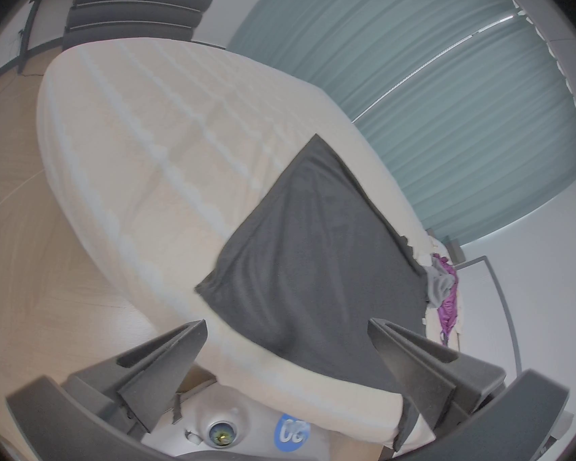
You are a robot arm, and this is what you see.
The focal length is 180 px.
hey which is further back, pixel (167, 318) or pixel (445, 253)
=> Of pixel (167, 318) and pixel (445, 253), the camera is farther from pixel (445, 253).
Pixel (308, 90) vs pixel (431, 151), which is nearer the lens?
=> Looking at pixel (308, 90) and pixel (431, 151), the camera sits closer to pixel (308, 90).
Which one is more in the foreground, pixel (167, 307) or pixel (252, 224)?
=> Of the two, pixel (167, 307) and pixel (252, 224), the one nearest the camera is pixel (167, 307).
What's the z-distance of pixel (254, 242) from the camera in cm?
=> In this image, the depth of pixel (254, 242) is roughly 16.8 centimeters.
